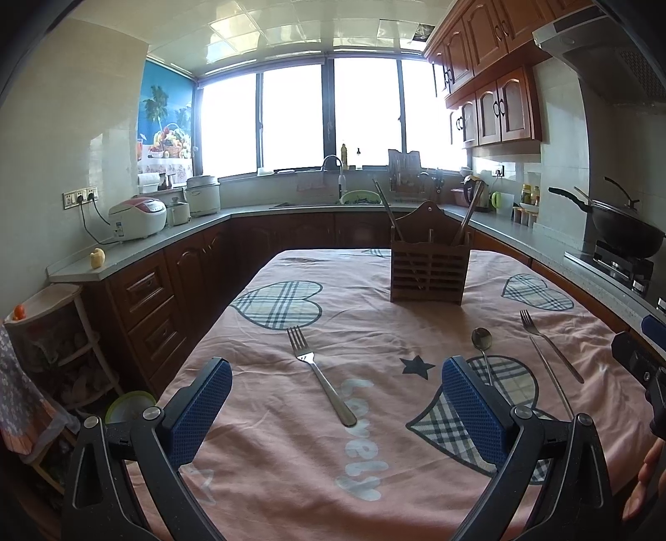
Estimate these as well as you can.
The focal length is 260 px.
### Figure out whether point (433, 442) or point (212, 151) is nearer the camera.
Point (433, 442) is closer.

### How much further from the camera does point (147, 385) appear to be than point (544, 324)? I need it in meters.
By about 0.43 metres.

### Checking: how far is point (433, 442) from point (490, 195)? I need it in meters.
Roughly 2.02 metres.

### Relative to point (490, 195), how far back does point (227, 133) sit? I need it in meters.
0.36 metres behind.

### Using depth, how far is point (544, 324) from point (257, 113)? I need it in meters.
About 2.56 metres apart.

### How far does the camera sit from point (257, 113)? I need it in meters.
The camera is 1.92 metres from point (257, 113).

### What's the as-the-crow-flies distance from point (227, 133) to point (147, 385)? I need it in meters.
Close to 2.27 metres.

